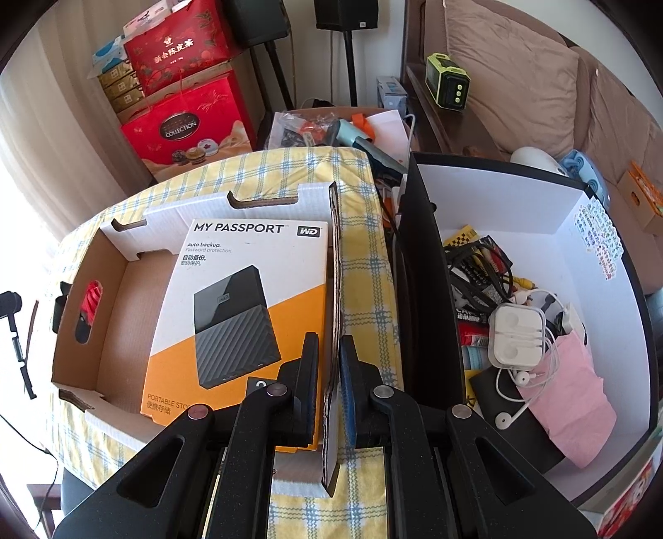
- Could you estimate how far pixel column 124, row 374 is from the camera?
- Roughly 170mm
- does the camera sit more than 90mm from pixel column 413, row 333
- Yep
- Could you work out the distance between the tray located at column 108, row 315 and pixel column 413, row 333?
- Roughly 308mm
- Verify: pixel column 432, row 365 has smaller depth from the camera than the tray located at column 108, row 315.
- Yep
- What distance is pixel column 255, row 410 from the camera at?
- Roughly 65mm
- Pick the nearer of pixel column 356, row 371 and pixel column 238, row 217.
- Pixel column 356, row 371
